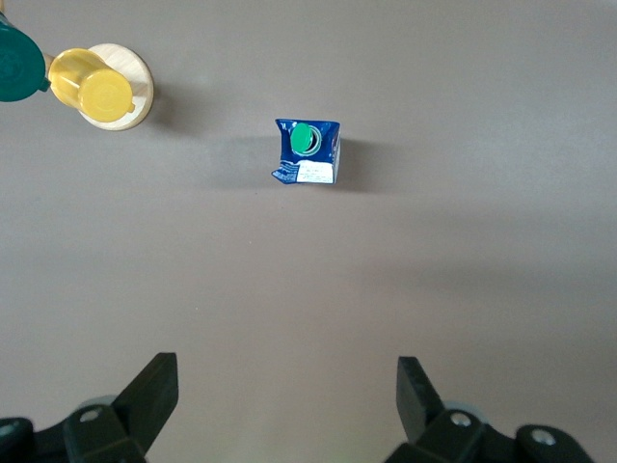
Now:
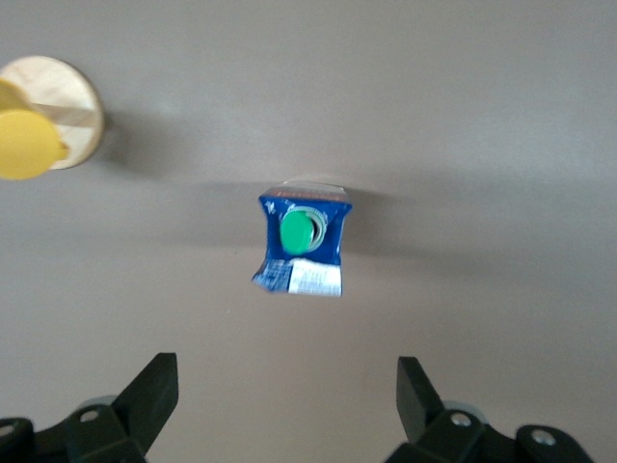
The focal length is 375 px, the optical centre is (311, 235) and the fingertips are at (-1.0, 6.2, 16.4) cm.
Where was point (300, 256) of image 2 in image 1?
[304, 158]
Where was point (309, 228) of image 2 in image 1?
[310, 134]
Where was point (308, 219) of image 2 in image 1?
[309, 129]
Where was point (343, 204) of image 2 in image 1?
[334, 123]
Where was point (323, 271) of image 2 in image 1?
[320, 167]
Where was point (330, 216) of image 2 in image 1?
[324, 130]
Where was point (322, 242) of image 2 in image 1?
[319, 149]
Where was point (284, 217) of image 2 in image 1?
[293, 129]
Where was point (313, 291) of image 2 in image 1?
[314, 180]
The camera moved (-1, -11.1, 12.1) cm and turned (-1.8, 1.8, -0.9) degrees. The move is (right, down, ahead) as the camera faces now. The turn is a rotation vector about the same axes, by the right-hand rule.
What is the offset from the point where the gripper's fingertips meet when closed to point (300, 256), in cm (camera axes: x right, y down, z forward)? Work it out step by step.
In image 1: (304, 158)
Lens distortion: small
Without the rotation = (304, 158) rotated by (1.8, -1.8, 0.9) degrees = (293, 145)
Shift in y = 145 - 256 = -111 px
Pixels from centre = 145 - 235 = -90 px
Depth = (focal length × move down - pixels from centre × move ahead) / shift = (375 × (-11.1) - (-90) × 12.1) / (-111) = (-4162.5 - (-1089)) / (-111) = -3073.5 / (-111) = 27.7 cm
Right of the camera = (x - centre x) × depth / focal length = (300 - 311) × 27.7 / 375 = -0.8 cm
Down from the camera = (y - centre y) × depth / focal length = (256 - 235) × 27.7 / 375 = 1.6 cm
Offset = (right, down, depth) - fingertips = (-0.8, 1.6, 27.7) - (-1.0, 6.2, 16.4) = (0.2, -4.6, 11.3) cm
Between the fingers? no
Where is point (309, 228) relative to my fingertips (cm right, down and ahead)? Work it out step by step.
In image 1: (310, 134)
Lens distortion: small
Without the rotation = (310, 134) rotated by (1.8, -1.8, 0.9) degrees = (300, 121)
Shift in y = 121 - 228 = -107 px
Pixels from centre = 121 - 235 = -114 px
Depth = (focal length × move down - pixels from centre × move ahead) / shift = (375 × (-11.1) - (-114) × 12.1) / (-107) = (-4162.5 - (-1379.4)) / (-107) = -2783.1 / (-107) = 26.0 cm
Right of the camera = (x - centre x) × depth / focal length = (309 - 311) × 26.0 / 375 = -0.1 cm
Down from the camera = (y - centre y) × depth / focal length = (228 - 235) × 26.0 / 375 = -0.5 cm
Offset = (right, down, depth) - fingertips = (-0.1, -0.5, 26.0) - (-1.0, 6.2, 16.4) = (0.9, -6.7, 9.6) cm
Between the fingers? no
